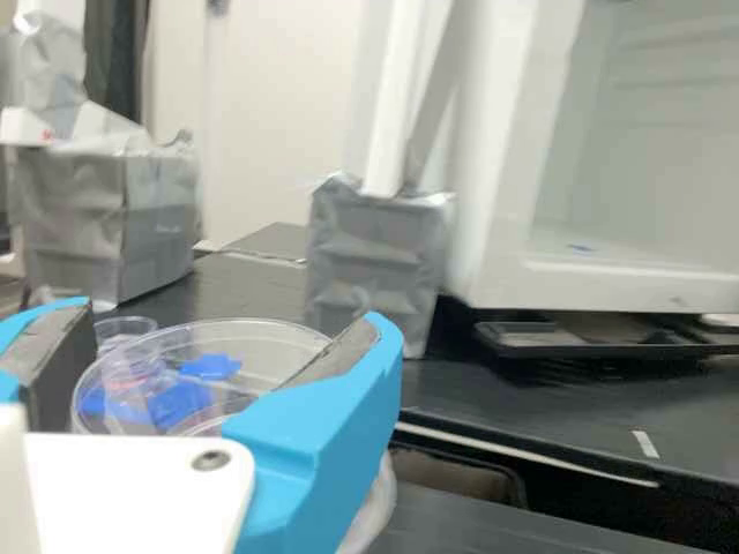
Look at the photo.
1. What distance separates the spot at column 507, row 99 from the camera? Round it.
33 centimetres
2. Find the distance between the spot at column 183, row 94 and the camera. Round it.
123 centimetres
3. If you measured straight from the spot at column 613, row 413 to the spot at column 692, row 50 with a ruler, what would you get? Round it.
44 centimetres
